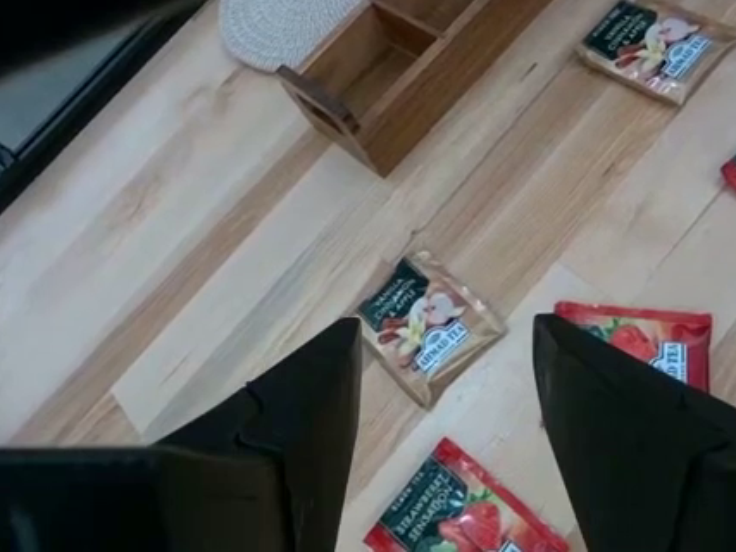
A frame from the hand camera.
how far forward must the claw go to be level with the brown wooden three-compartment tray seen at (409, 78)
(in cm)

25.1 centimeters

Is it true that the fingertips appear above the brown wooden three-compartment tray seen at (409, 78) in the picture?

no

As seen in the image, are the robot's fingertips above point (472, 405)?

yes

